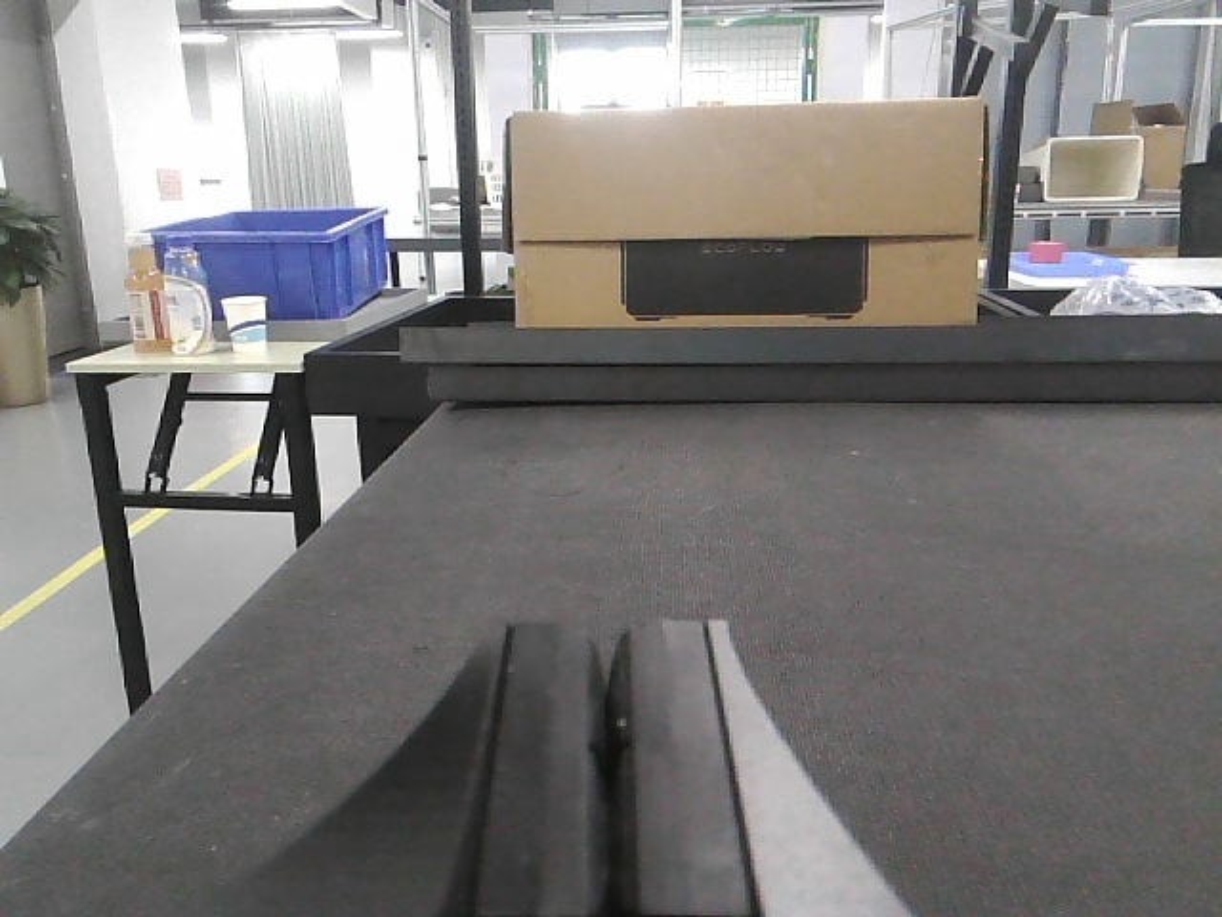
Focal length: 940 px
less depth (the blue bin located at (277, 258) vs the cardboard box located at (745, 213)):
cardboard box
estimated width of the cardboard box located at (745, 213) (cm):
22
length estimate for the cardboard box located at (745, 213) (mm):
484
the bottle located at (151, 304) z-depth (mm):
1537
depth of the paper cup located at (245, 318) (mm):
1459
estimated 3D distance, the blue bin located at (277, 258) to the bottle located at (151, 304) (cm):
22
